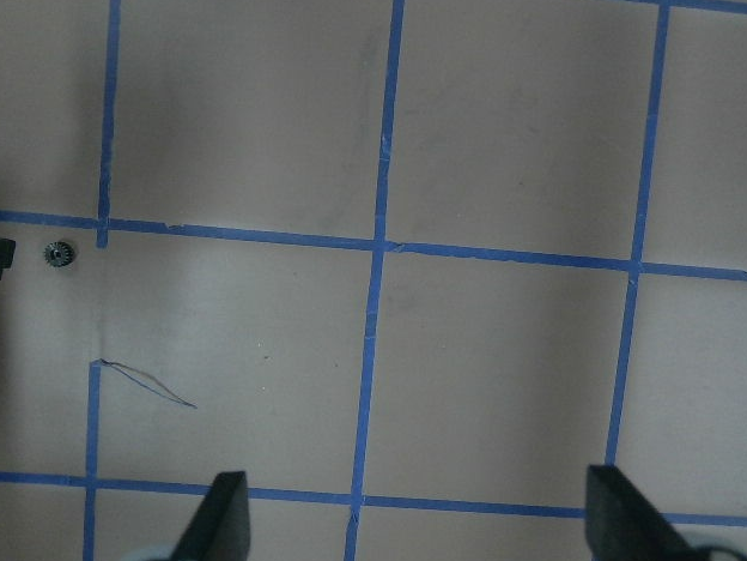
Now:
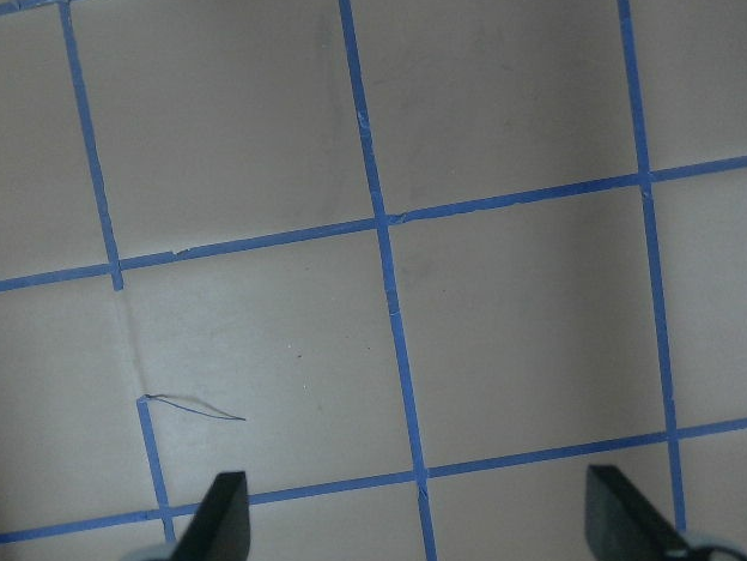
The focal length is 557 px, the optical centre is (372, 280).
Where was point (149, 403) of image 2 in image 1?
[102, 368]
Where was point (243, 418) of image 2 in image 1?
[194, 406]
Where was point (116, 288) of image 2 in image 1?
[98, 245]
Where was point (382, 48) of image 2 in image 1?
[421, 81]
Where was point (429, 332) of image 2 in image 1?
[398, 363]
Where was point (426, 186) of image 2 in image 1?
[430, 223]
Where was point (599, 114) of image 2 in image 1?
[607, 196]
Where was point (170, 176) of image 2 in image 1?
[182, 149]
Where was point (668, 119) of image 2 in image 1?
[669, 217]
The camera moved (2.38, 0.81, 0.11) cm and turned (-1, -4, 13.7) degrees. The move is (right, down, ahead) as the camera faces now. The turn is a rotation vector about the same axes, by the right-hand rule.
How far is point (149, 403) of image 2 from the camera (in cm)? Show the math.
In image 1: (102, 368)
Lens distortion: small
Without the rotation = (102, 368) rotated by (1, 4, -13.7) degrees = (175, 411)
Parallax in x = 175 - 149 = 26 px
Pixels from centre = 175 - 372 = -197 px
Depth = (focal length × move right - pixels from centre × move ahead) / parallax = (557 × 2.38 - (-197) × 0.11) / 26 = (1325.66 - (-21.67)) / 26 = 1347.33 / 26 = 51.8 cm
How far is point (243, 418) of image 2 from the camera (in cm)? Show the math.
In image 1: (194, 406)
Lens distortion: small
Without the rotation = (194, 406) rotated by (1, 4, -13.7) degrees = (269, 427)
Parallax in x = 269 - 243 = 26 px
Pixels from centre = 269 - 372 = -103 px
Depth = (focal length × move right - pixels from centre × move ahead) / parallax = (557 × 2.38 - (-103) × 0.11) / 26 = (1325.66 - (-11.33)) / 26 = 1336.99 / 26 = 51.4 cm
